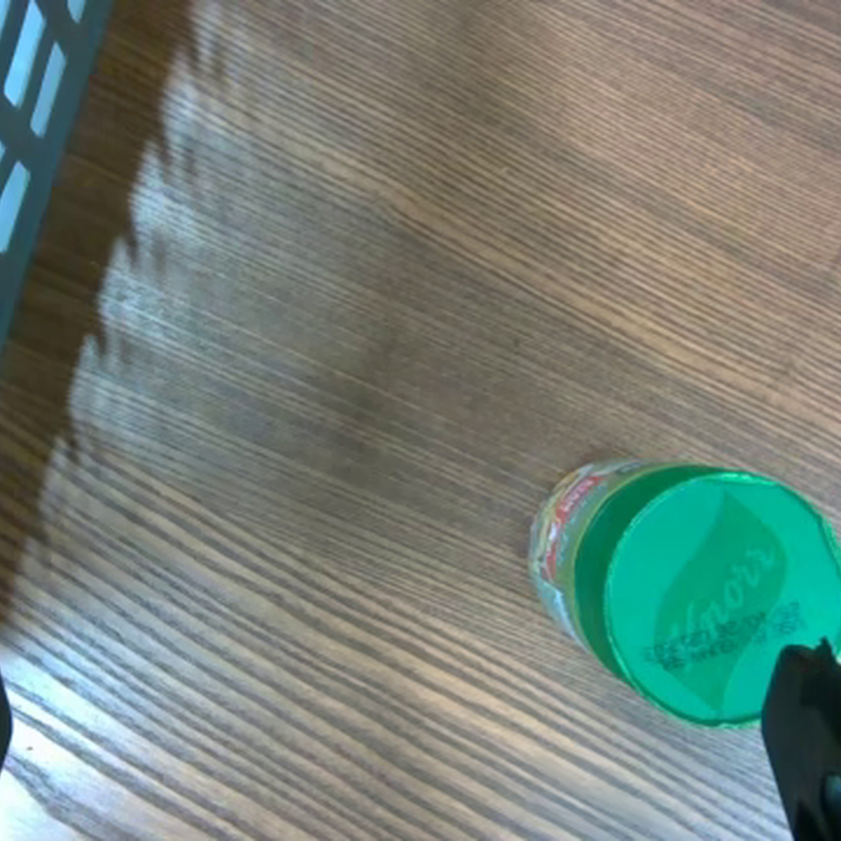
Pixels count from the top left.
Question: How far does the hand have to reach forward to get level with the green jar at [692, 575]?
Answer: Something like 8.4 centimetres.

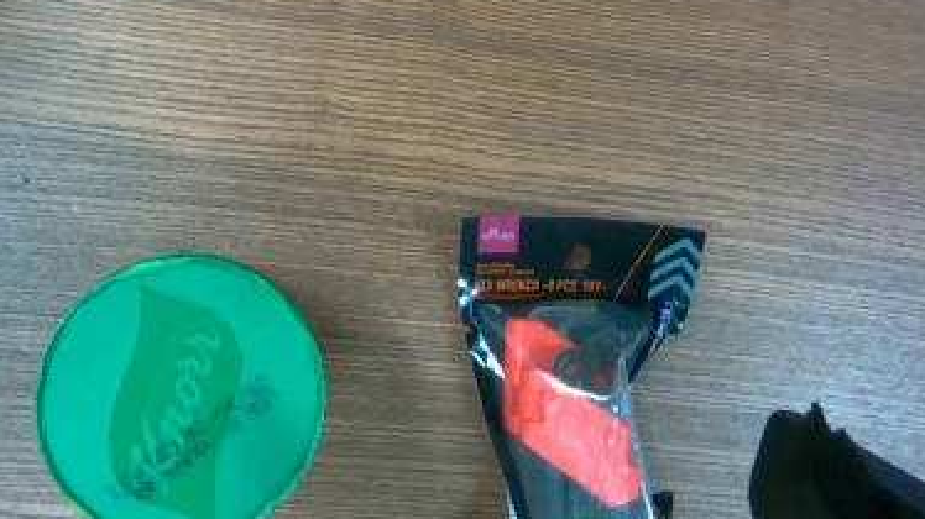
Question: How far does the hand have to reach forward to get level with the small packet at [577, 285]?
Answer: Something like 15.8 centimetres.

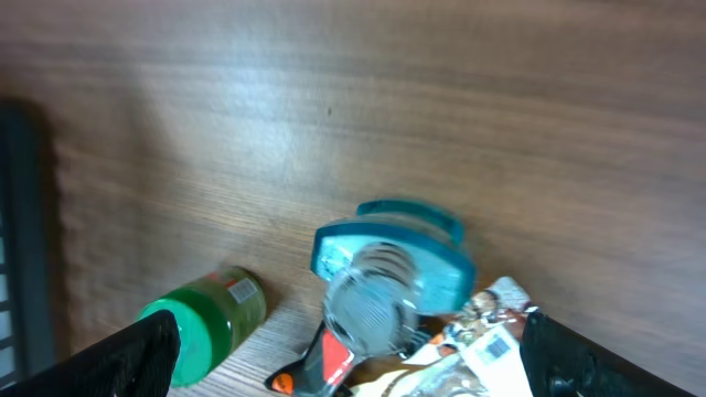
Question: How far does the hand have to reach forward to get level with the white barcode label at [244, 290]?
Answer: Something like 16.4 centimetres.

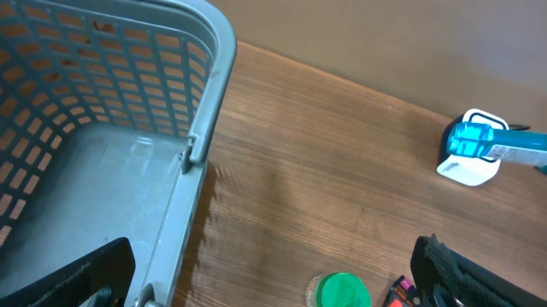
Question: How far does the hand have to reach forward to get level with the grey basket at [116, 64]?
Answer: Something like 27.8 centimetres.

